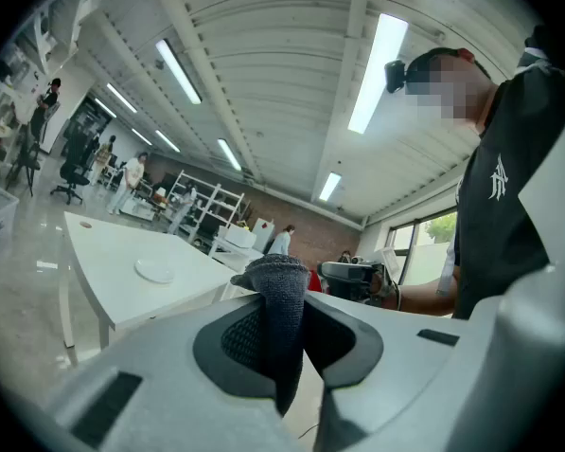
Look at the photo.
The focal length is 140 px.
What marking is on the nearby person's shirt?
The black shirt has a white stylized emblem on it.
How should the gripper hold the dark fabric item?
Gently but firmly, without snagging it
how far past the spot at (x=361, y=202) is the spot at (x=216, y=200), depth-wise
The spot at (x=216, y=200) sits 1.01 metres further back.
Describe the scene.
A gripper holds a dark fabric item in a large, bright room with white tables and shelves. A person in a black shirt with a head-mounted device stands close by on the right. Several other people are farther back in the room.
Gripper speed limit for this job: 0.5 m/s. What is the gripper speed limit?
0.5 m/s
